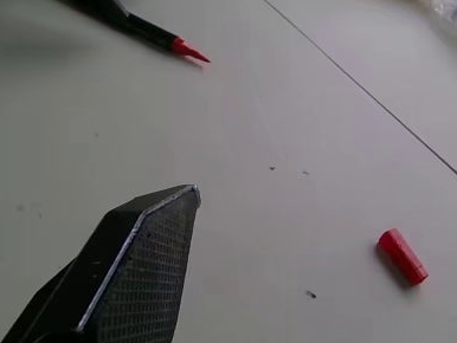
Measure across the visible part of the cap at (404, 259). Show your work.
Real size ≈ 3.2 cm
Edges: (383, 233), (422, 281)
Apparent size = sqrt((422 - 383)^2 + (281 - 233)^2) = 62 px
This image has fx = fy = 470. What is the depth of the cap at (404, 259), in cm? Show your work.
Depth = focal length * real size / apparent size = 470 * 3.2 / 62 = 24.3 cm
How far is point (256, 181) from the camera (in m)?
0.270
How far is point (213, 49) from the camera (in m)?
0.352
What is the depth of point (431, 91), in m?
0.404
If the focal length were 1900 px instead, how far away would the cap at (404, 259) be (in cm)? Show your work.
Depth = focal length * real size / apparent size = 1900 * 3.2 / 62 = 98.1 cm
